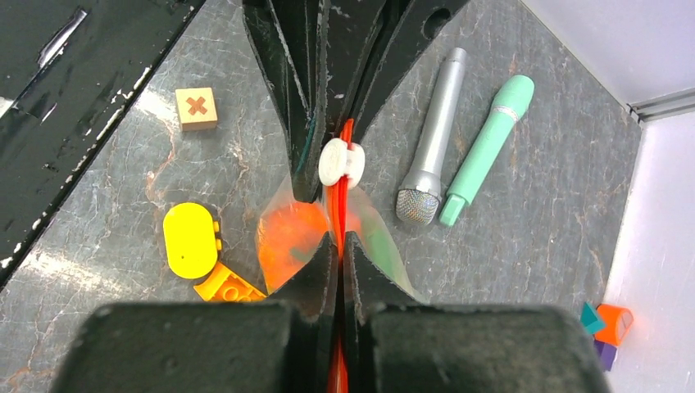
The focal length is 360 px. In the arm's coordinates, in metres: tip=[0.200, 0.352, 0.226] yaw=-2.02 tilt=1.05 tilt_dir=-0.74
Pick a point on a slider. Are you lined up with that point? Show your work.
Slider: pixel (341, 161)
Going straight down, the gripper lands at: (245, 233)
Gap right in the image ≈ -0.016 m (measured in the arm's xy plane; from this camera angle, the point appears right of the landing spot)
Gap up in the image ≈ 0.024 m
Image right, in the arm's axes = (cos(yaw), sin(yaw)) = (cos(-2.02), sin(-2.02)) = (-0.434, -0.901)
Image up, in the arm's axes = (-sin(yaw), cos(yaw)) = (0.901, -0.434)
Move = gap right × image right + gap up × image up = -0.016 × (-0.434, -0.901) + 0.024 × (0.901, -0.434) = (0.029, 0.004) m
New position = tip + move = (0.200, 0.352) + (0.029, 0.004) = (0.229, 0.356) m
Distance to move = √(0.029² + 0.004²) = 0.029 m
Lined up (within 0.02 m)? 0.029 ≥ 0.02, so no
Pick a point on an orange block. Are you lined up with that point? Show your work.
Orange block: pixel (225, 286)
Going straight down, the gripper lands at: (245, 233)
Gap right in the image ≈ -0.021 m
Gap up in the image ≈ -0.046 m
Image right, in the arm's axes = (cos(yaw), sin(yaw)) = (cos(-2.02), sin(-2.02)) = (-0.434, -0.901)
Image up, in the arm's axes = (-sin(yaw), cos(yaw)) = (0.901, -0.434)
Move = gap right × image right + gap up × image up = -0.021 × (-0.434, -0.901) + (-0.046) × (0.901, -0.434) = (-0.032, 0.039) m
New position = tip + move = (0.200, 0.352) + (-0.032, 0.039) = (0.168, 0.391) m
Distance to move = √((-0.032)² + 0.039²) = 0.050 m
Lined up (within 0.02 m)? 0.050 ≥ 0.02, so no
